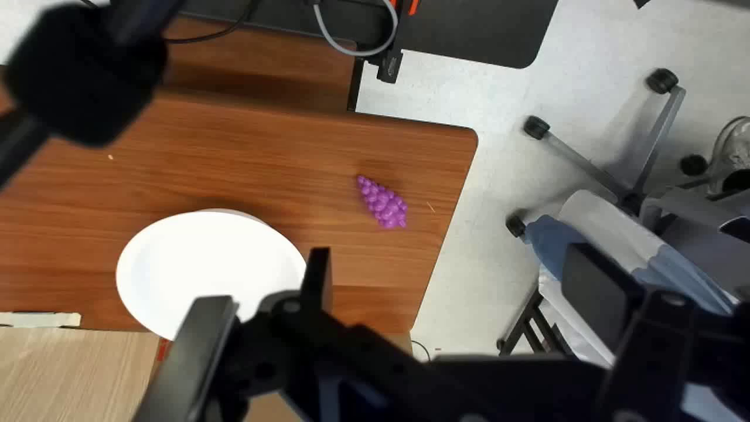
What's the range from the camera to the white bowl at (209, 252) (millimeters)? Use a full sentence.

The white bowl at (209, 252) is at a depth of 539 mm.

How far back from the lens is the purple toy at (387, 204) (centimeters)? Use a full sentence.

Looking through the camera, the purple toy at (387, 204) is about 50.3 cm away.

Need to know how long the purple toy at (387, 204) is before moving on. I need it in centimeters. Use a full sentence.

From one end to the other, the purple toy at (387, 204) is roughly 7.6 cm.

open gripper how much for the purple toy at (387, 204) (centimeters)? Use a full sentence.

For the purple toy at (387, 204), the width is 3.5 cm.

